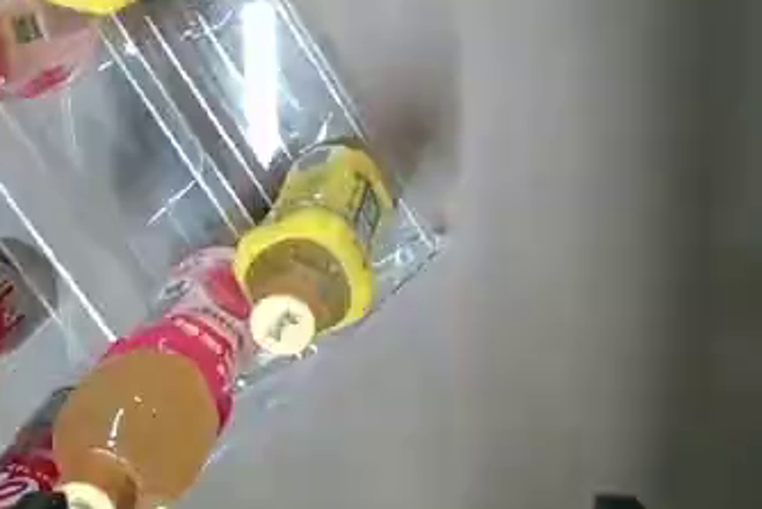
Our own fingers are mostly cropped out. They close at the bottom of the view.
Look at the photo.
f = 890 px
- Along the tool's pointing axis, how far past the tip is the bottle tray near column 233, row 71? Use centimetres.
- approximately 42.9 cm
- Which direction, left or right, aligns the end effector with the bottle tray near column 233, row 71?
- left
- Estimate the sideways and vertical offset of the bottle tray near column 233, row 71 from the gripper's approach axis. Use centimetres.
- 9.7 cm left and 9.3 cm up
